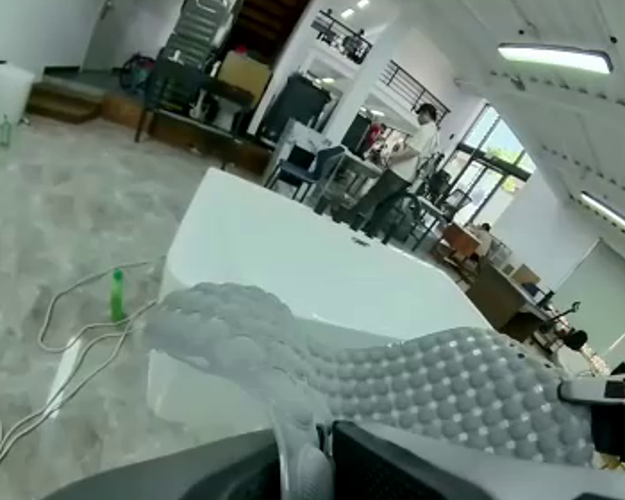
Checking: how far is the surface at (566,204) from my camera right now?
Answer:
4.17 m
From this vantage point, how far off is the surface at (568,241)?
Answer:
4.15 m
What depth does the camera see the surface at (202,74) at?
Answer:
2.29 m
